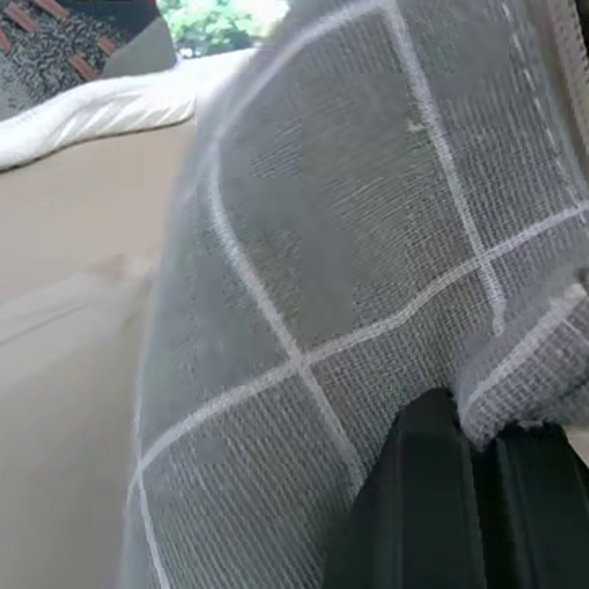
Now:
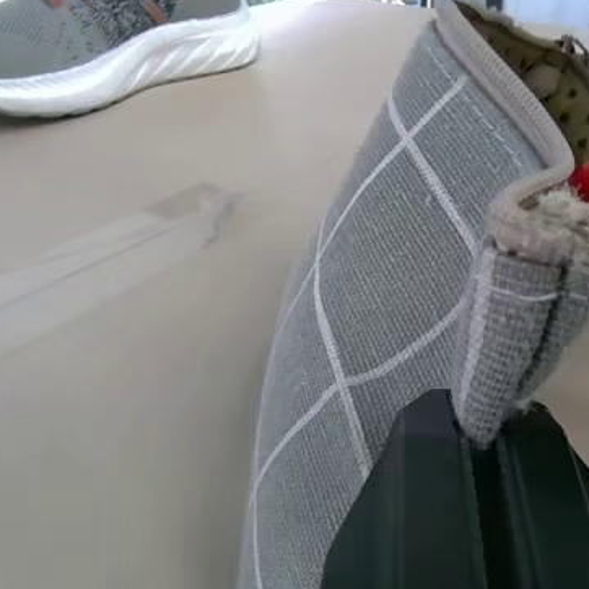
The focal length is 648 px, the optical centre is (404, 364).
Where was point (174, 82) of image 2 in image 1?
[104, 138]
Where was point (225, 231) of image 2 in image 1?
[140, 310]
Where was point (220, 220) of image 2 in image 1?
[136, 297]
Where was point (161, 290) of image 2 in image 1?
[64, 379]
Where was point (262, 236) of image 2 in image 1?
hidden
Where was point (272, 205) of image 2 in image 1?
hidden
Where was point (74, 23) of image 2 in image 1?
out of view
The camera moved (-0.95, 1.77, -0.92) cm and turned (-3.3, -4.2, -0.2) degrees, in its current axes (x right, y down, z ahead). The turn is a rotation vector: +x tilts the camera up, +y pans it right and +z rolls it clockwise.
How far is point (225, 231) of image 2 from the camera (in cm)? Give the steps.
In image 1: (140, 310)
Lens distortion: small
Corrected for the turn = (140, 310) rotated by (3.3, 4.2, 0.2) degrees = (193, 273)
Shift in y = 273 − 231 = 42 px
Pixels from centre = 273 − 364 = -91 px
Depth = (focal length × move down − pixels from centre × move ahead) / shift = (648 × 1.77 − (-91) × (-0.92)) / 42 = (1146.96 − 83.72) / 42 = 1063.24 / 42 = 25.3 cm
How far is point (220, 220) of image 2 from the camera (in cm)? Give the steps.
In image 1: (136, 297)
Lens distortion: small
Corrected for the turn = (136, 297) rotated by (3.3, 4.2, 0.2) degrees = (189, 260)
Shift in y = 260 − 220 = 40 px
Pixels from centre = 260 − 364 = -104 px
Depth = (focal length × move down − pixels from centre × move ahead) / shift = (648 × 1.77 − (-104) × (-0.92)) / 40 = (1146.96 − 95.68) / 40 = 1051.28 / 40 = 26.3 cm
